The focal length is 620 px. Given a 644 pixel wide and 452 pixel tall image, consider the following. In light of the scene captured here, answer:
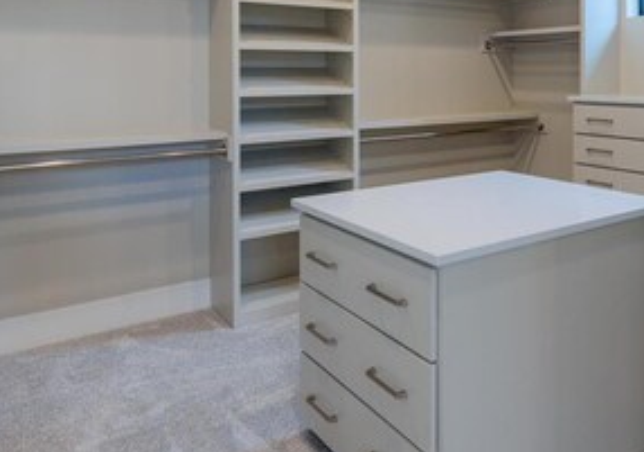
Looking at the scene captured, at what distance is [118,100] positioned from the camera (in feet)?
10.5

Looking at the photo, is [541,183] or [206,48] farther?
[206,48]

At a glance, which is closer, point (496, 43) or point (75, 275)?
point (75, 275)

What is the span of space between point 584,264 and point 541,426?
0.45 m

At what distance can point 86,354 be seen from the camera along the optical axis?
310 centimetres

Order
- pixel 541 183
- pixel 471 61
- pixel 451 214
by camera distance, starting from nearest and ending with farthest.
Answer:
1. pixel 451 214
2. pixel 541 183
3. pixel 471 61

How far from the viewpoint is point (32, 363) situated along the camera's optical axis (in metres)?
3.05

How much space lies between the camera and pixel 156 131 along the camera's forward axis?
3286 millimetres

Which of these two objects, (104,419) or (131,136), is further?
(131,136)

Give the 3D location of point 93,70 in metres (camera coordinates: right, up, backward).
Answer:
(-1.09, 0.77, -3.11)

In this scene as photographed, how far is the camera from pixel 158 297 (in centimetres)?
347

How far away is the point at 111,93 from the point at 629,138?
2661 millimetres

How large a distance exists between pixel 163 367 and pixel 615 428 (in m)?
1.85

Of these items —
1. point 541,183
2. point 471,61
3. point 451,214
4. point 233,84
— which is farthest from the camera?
point 471,61

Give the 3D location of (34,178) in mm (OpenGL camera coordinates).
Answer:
(-1300, 250, -3092)

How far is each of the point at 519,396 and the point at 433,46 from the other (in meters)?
2.89

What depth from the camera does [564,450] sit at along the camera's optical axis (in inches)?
71.0

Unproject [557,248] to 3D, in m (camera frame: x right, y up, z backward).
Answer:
(0.64, -0.06, -1.65)

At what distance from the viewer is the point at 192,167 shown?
3.42m

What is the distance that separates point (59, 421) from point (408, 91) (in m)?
2.61

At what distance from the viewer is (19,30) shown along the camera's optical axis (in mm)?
2929

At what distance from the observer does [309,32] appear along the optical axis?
3.51m

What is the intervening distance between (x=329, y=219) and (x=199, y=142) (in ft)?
5.20
